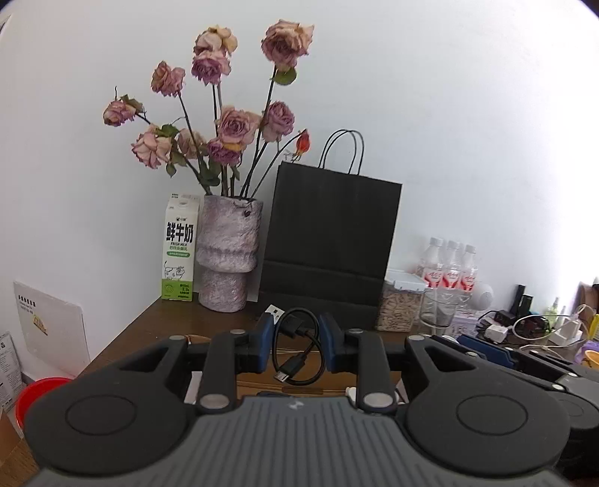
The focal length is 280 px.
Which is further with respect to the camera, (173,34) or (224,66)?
(173,34)

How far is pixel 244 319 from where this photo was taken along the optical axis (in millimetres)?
569

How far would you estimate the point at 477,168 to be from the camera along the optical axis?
638 mm

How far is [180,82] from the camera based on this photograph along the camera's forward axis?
41.1 cm

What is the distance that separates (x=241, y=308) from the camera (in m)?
0.604

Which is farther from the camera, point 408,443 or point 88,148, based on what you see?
point 88,148

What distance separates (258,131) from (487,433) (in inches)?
19.42

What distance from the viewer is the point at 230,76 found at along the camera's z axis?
0.580 m

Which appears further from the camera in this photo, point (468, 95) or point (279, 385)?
point (468, 95)

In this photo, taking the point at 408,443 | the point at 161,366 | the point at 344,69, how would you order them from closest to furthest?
the point at 408,443, the point at 161,366, the point at 344,69

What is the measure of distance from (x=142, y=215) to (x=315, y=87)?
0.539 m

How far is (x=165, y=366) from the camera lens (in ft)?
0.241

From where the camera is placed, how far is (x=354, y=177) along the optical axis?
0.544m

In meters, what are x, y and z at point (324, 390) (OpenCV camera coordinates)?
(0.038, 0.201, 0.365)

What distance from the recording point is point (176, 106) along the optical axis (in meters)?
0.588

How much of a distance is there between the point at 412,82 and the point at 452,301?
0.568 m

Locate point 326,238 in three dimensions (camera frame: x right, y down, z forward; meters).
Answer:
(0.058, -0.025, 0.556)

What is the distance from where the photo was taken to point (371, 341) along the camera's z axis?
95 millimetres

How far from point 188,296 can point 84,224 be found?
41.7 cm

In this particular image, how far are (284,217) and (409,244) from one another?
0.338 metres

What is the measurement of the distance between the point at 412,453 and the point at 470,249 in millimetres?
759

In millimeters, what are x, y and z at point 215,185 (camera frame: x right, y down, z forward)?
(-158, -126, 515)

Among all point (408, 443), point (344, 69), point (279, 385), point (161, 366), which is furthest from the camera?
point (344, 69)
